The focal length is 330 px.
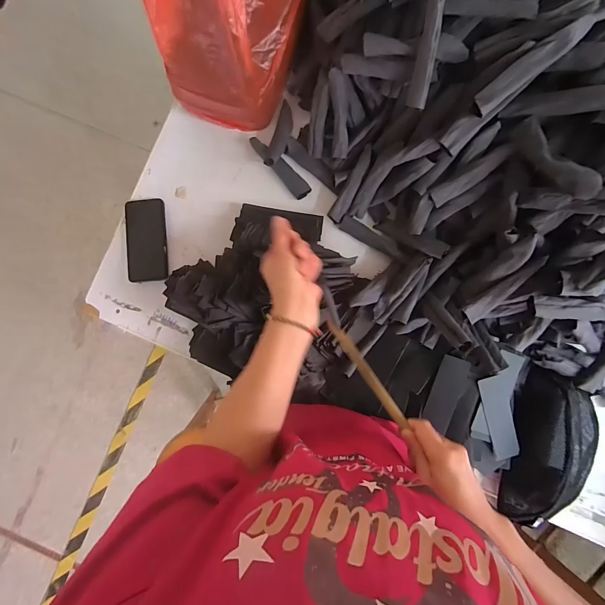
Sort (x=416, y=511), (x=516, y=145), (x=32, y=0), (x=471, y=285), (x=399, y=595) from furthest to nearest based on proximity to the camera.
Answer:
(x=32, y=0) > (x=471, y=285) > (x=516, y=145) > (x=416, y=511) > (x=399, y=595)

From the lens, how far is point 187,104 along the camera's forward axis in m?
0.653

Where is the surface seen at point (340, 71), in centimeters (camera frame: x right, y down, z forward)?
(6.4, -38.3, 55.3)

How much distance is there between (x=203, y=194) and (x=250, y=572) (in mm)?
646

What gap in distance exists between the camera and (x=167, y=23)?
1.678ft

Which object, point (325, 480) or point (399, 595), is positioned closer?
point (399, 595)

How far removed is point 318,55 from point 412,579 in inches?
29.41

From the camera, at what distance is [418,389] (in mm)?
604

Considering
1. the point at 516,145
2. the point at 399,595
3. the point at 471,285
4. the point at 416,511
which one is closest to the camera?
the point at 399,595

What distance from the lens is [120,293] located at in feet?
2.239

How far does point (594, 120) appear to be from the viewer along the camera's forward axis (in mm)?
432

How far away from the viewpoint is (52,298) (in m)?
1.509

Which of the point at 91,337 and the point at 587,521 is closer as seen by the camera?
the point at 587,521

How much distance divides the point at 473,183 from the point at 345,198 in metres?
0.219

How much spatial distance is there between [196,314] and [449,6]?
61.2 centimetres

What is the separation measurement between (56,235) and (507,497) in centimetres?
177.6

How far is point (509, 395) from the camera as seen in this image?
1.932 ft

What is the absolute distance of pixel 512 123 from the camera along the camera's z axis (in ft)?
1.580

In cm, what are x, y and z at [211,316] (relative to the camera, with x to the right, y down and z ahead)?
(-16.0, 2.4, 58.7)

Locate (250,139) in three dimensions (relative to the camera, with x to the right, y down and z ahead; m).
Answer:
(-0.104, -0.327, 0.670)

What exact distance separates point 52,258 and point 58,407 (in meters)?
0.664

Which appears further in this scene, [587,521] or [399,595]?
[587,521]

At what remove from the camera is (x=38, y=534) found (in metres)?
1.421
